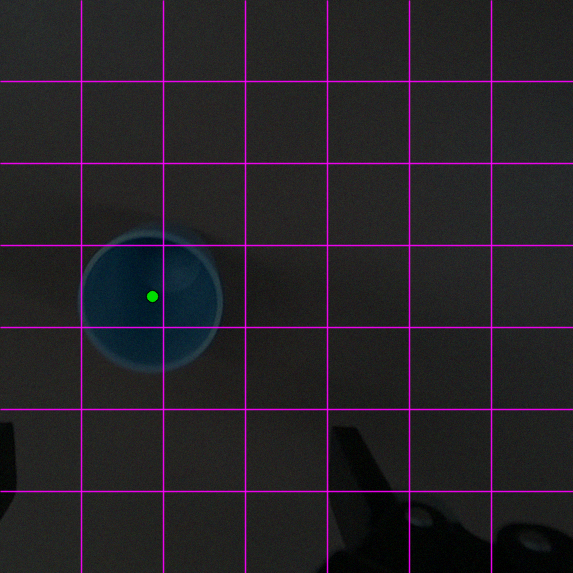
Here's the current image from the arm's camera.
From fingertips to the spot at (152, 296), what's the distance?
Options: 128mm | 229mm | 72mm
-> 229mm
